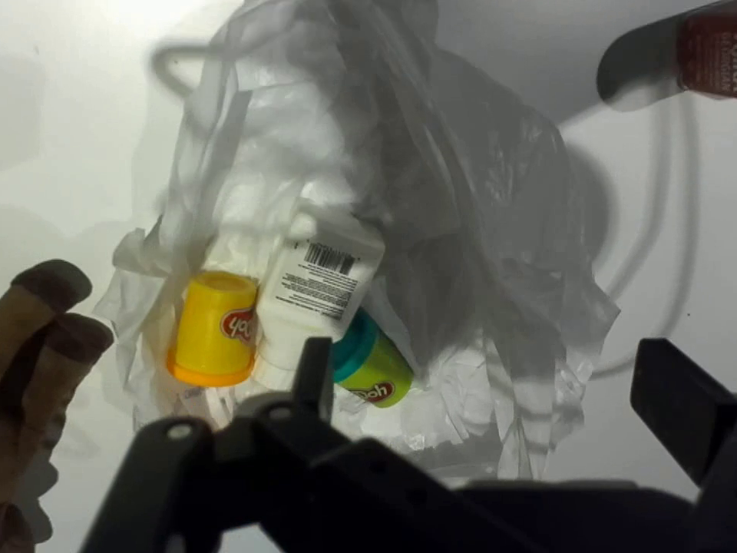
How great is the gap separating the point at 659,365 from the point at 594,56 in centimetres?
24.5

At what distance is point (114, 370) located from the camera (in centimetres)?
36.9

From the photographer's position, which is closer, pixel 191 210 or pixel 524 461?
pixel 191 210

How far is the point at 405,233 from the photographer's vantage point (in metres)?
0.343

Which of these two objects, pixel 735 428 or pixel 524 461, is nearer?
pixel 735 428

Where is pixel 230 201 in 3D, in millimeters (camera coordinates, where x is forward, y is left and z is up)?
(329, 80, 43)

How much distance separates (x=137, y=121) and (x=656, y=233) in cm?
33.7

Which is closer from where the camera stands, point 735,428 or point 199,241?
point 735,428

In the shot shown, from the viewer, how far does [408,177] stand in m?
0.331

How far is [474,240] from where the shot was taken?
35.4 centimetres

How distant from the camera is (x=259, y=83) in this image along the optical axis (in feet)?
1.009

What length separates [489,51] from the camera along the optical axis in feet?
1.043

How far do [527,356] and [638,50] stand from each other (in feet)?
0.670

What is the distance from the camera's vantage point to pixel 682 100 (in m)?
0.347

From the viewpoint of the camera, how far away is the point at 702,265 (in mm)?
403

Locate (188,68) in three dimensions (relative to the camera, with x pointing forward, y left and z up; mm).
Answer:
(300, 95, 110)

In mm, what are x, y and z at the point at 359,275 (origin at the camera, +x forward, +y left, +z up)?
(323, 5, 1)

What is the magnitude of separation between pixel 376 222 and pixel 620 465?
0.327 meters

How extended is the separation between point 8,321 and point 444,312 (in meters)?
0.251

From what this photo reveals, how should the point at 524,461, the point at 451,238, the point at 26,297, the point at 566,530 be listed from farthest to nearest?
the point at 524,461, the point at 451,238, the point at 26,297, the point at 566,530

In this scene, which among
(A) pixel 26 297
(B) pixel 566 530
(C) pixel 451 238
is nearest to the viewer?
(B) pixel 566 530

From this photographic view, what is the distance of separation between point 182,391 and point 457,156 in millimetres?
225

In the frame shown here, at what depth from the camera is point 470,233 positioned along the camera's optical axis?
13.81 inches
